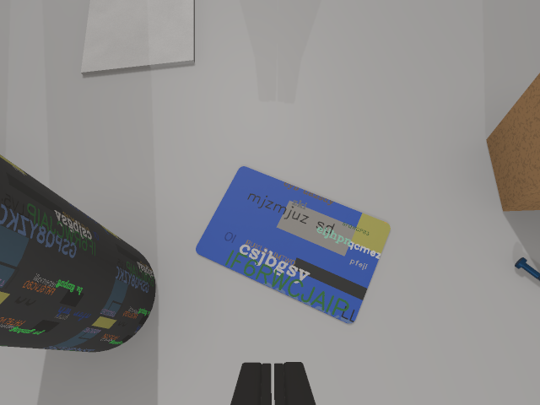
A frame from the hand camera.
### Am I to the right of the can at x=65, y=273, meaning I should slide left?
yes

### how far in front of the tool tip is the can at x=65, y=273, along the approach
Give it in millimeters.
25 millimeters

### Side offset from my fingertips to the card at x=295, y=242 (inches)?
right by 0.5 inches

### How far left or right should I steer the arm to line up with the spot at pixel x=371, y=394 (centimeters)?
right by 4.4 centimeters

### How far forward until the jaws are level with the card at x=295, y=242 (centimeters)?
10.5 centimeters

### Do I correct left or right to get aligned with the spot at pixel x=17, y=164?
left

